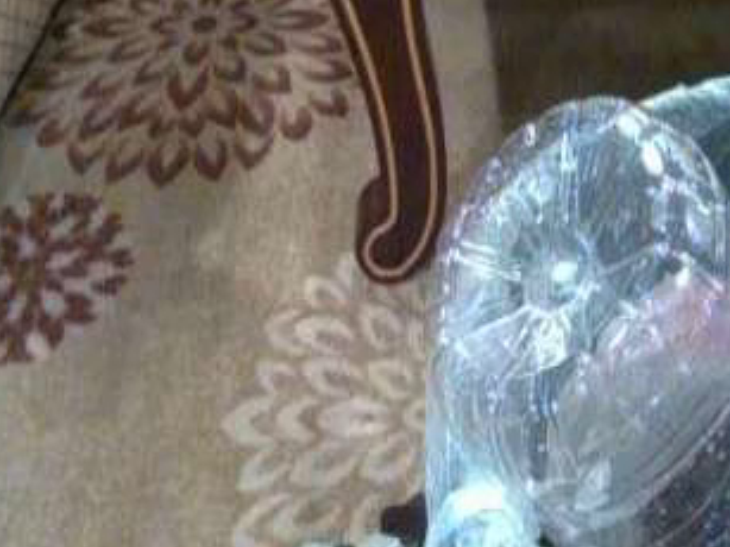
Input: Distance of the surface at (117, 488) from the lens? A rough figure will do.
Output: ~0.70 meters.
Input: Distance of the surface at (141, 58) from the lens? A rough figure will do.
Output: ~1.11 meters.
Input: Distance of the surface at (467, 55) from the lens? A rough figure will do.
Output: ~1.06 meters.
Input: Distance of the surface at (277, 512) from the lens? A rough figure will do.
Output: ~0.68 meters.
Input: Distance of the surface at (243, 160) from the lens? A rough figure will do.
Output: ~0.97 meters.
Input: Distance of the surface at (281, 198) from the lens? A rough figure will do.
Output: ~0.92 meters.
